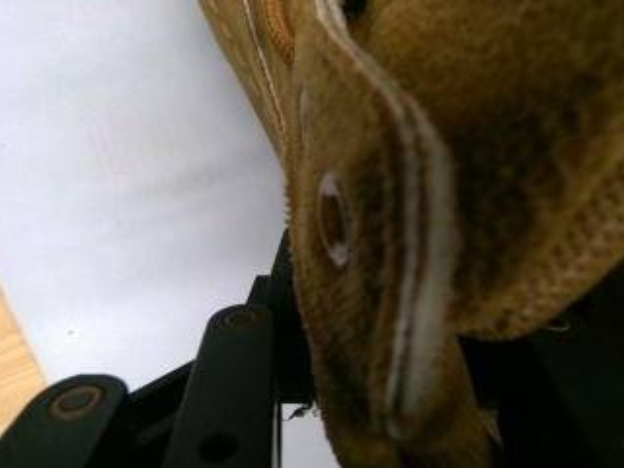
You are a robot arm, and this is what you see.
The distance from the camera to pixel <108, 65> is 17 centimetres.
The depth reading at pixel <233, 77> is 17 centimetres.
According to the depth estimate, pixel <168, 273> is 18 centimetres from the camera.
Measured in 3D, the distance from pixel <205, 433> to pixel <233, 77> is 15 centimetres.
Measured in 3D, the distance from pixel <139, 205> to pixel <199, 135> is 4 centimetres.
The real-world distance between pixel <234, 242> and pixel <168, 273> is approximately 3 centimetres.
